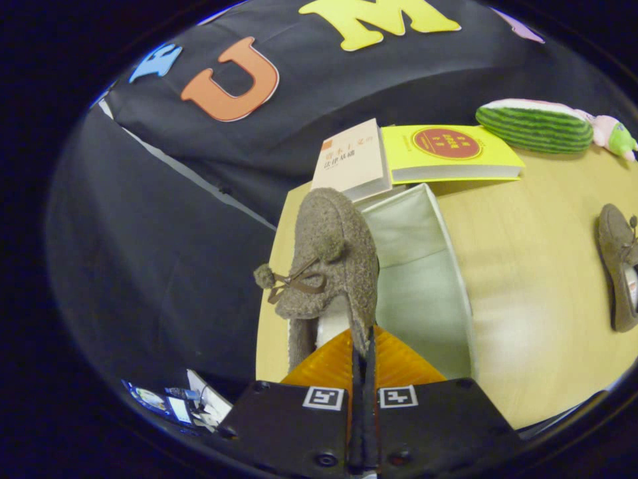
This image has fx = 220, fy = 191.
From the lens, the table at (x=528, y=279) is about 201 millimetres away.
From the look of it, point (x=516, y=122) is 226 millimetres from the camera.
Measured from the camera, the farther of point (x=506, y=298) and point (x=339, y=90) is point (x=339, y=90).
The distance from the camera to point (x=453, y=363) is 212 millimetres.
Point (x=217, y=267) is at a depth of 841 millimetres.
